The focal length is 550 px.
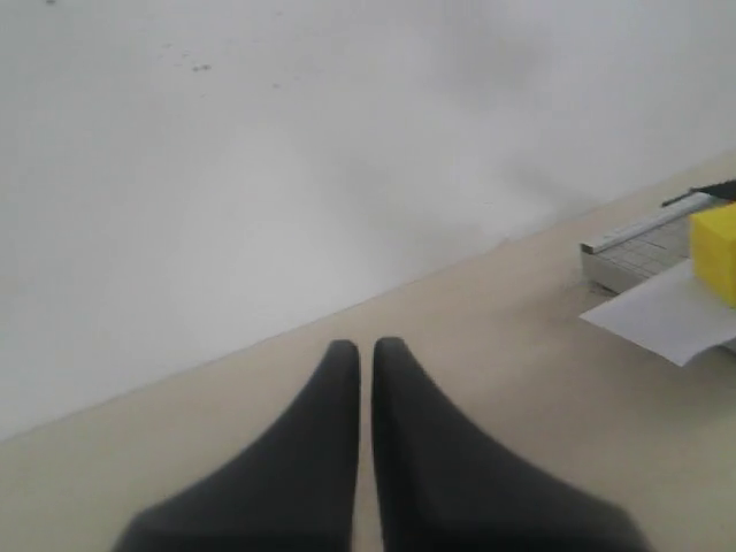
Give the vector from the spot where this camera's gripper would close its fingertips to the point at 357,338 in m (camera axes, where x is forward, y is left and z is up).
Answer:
(0.507, 0.003, -0.071)

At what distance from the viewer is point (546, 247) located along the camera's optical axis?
707mm

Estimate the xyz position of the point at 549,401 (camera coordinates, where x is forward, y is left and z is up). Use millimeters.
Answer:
(467, -159, -126)

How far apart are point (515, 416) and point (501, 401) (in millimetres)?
21

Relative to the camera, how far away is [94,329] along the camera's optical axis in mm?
627

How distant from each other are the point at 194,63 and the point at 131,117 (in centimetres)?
8.5

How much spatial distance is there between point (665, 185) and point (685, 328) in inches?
15.69

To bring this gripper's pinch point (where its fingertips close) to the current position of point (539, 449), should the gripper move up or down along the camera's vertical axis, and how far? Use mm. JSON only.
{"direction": "down", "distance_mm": 122}

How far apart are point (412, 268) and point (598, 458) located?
35.4 cm

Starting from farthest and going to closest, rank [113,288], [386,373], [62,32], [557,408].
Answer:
[113,288] > [62,32] > [557,408] > [386,373]

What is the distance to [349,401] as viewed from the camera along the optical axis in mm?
88

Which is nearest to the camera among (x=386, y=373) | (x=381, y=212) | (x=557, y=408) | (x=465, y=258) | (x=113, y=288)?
(x=386, y=373)

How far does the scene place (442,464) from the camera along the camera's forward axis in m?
0.07

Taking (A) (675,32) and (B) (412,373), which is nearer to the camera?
(B) (412,373)

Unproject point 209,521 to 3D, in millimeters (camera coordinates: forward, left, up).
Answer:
(53, 14, -25)

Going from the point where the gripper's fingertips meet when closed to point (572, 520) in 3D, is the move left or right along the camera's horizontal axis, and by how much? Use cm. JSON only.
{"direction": "right", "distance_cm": 2.0}

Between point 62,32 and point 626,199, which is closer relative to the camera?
point 62,32

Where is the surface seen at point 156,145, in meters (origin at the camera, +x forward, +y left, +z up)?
(0.584, 0.213, 0.111)

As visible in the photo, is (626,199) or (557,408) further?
(626,199)

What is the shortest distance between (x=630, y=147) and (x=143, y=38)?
0.62 m

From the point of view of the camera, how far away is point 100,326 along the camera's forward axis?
2.059 feet

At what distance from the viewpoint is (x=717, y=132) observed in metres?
0.79

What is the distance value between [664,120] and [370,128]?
41.8 cm

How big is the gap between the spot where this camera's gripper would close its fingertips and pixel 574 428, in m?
0.37

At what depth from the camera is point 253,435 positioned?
1.718ft

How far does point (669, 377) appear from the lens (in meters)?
0.46

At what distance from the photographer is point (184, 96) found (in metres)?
0.58
